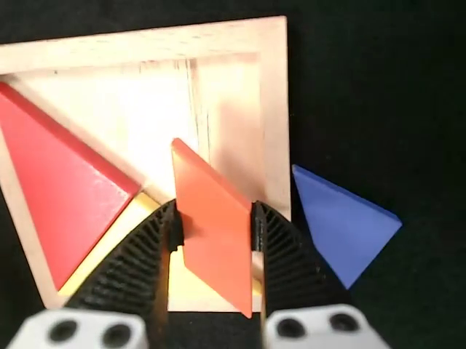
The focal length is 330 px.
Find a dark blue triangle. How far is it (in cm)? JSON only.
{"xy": [343, 222], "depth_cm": 13.2}
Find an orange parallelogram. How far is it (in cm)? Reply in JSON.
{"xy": [215, 240], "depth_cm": 12.5}
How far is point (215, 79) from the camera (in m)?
0.121
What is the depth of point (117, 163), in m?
0.138
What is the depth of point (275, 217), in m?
0.116
